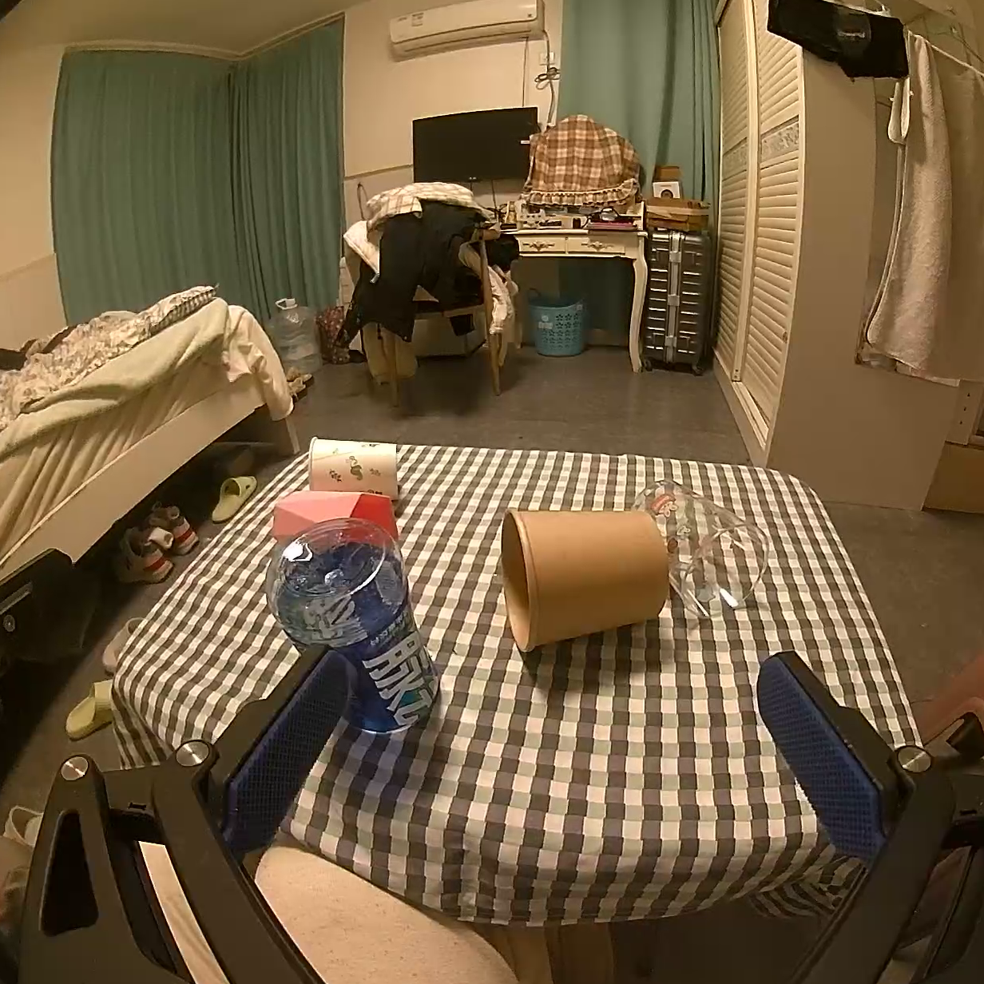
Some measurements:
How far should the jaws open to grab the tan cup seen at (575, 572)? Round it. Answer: 7 cm
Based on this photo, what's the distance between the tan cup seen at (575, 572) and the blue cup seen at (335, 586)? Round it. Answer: 13 cm
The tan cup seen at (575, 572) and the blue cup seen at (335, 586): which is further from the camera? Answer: The tan cup
